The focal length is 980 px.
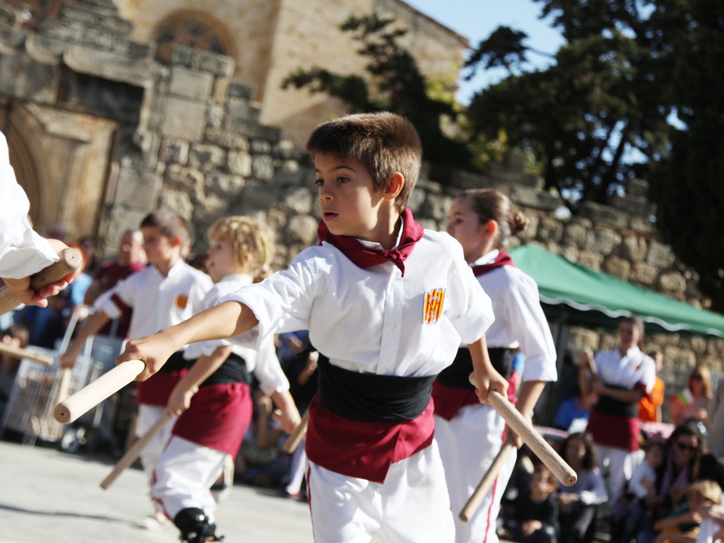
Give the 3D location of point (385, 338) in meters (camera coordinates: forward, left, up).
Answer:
(3.02, -0.07, -0.21)

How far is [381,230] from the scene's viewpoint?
318 centimetres

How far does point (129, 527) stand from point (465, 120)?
12.3 m

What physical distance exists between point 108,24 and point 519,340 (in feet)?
28.3

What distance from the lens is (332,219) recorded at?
3.05 metres

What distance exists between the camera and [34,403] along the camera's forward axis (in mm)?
8350

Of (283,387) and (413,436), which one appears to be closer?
(413,436)

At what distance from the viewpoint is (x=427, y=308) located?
311 cm

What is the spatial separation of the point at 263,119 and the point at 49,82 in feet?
33.1

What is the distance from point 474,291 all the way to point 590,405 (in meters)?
5.97

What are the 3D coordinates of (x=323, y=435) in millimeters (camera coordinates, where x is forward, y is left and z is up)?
(3112, 123, -522)

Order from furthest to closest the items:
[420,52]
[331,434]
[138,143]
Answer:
1. [420,52]
2. [138,143]
3. [331,434]

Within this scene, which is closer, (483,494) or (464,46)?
(483,494)

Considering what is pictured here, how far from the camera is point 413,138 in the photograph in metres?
3.27

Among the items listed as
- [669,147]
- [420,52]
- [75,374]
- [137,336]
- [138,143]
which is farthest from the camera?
[420,52]

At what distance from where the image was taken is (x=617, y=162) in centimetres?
1569

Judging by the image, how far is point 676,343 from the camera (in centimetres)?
1332

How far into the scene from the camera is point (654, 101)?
14.9 m

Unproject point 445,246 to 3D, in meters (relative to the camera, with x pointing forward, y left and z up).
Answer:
(3.28, -0.28, 0.08)

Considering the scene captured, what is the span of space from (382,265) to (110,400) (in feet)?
20.7

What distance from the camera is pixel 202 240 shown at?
1158cm

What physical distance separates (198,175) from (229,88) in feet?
3.61
